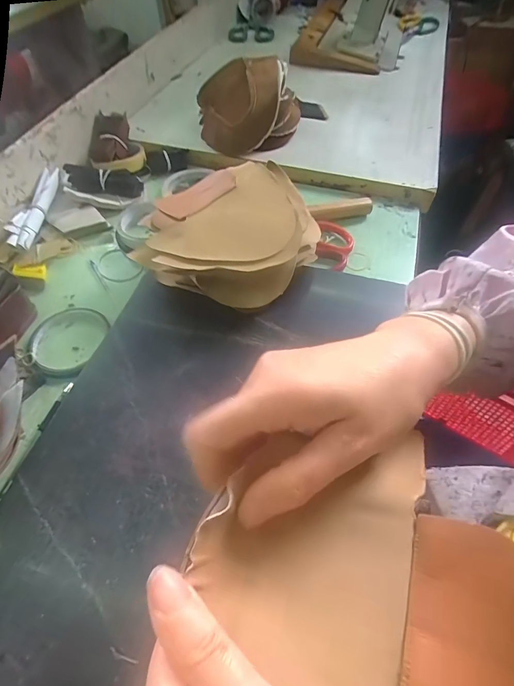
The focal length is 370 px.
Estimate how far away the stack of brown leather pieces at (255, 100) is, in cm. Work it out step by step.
Edges: (198, 106), (299, 106)
Physical size ≈ 15.2 cm
Apparent size = 299 − 198 = 101 px
Distance from the camera = focal length × physical size / apparent size = 370 × 15.2 / 101 = 55.7 cm
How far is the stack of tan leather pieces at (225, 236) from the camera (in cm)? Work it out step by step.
Edges: (130, 256), (315, 256)
Physical size ≈ 21.4 cm
Apparent size = 315 − 130 = 185 px
Distance from the camera = focal length × physical size / apparent size = 370 × 21.4 / 185 = 42.8 cm
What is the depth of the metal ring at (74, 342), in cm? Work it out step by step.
Edges: (95, 310), (44, 375)
Physical size ≈ 9.1 cm
Apparent size = √((95 − 44)² + (375 − 310)²) = 83 px
Distance from the camera = focal length × physical size / apparent size = 370 × 9.1 / 83 = 40.6 cm
